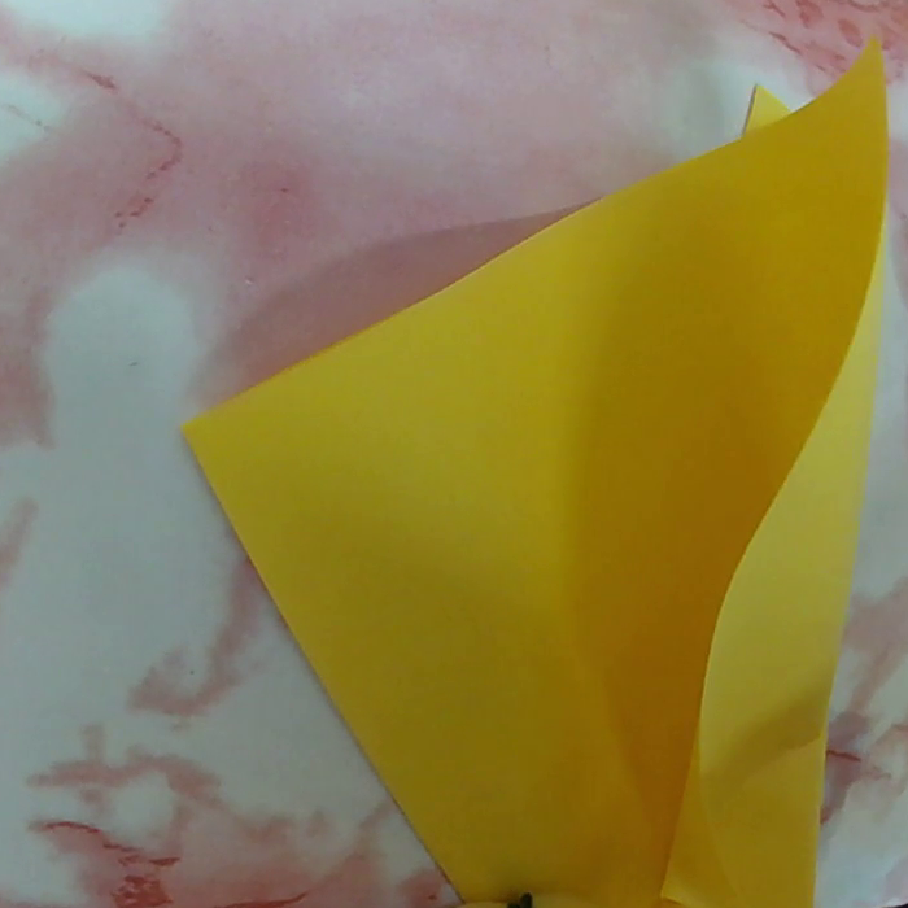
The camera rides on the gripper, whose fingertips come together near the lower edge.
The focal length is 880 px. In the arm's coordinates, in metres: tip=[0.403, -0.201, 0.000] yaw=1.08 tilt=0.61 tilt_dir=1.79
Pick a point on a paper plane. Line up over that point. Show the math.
Paper plane: at (538, 554)
Going straight down, the gripper lands at: (466, 899)
Error right in the picture ≈ 0.005 m
Error up in the picture ≈ 0.040 m
Picture right, in the arm's axes = (cos(yaw), sin(yaw)) = (cos(1.08), sin(1.08)) = (0.471, 0.882)
Picture up, in the arm's axes = (-sin(yaw), cos(yaw)) = (-0.882, 0.471)
Move = error right × picture right + error up × picture up = 0.005 × (0.471, 0.882) + 0.040 × (-0.882, 0.471) = (-0.033, 0.023) m
Target = tip + move = (0.403, -0.201) + (-0.033, 0.023) = (0.370, -0.178) m
Length of the move = √((-0.033)² + 0.023²) = 0.040 m
Lined up before the move (within 0.02 m)? 0.040 ≥ 0.02, so no
